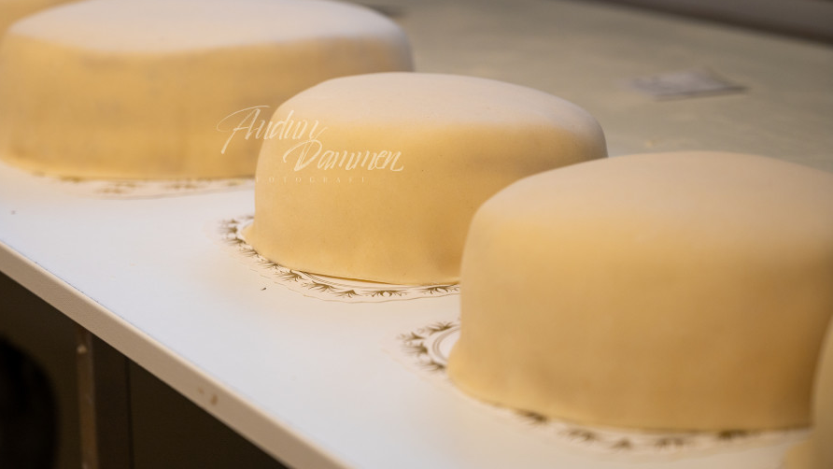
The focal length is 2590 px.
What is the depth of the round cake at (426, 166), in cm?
163.1
